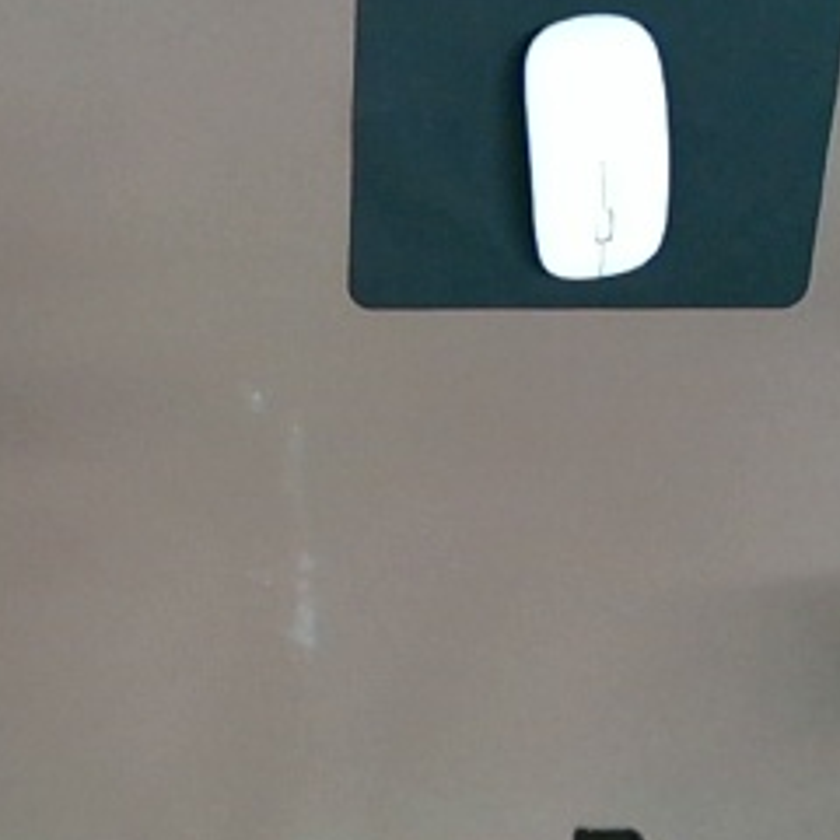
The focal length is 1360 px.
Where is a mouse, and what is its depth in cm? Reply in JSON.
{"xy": [593, 145], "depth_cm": 55.9}
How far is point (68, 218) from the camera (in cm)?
58.1
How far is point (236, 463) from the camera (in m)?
0.62
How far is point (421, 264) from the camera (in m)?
0.59
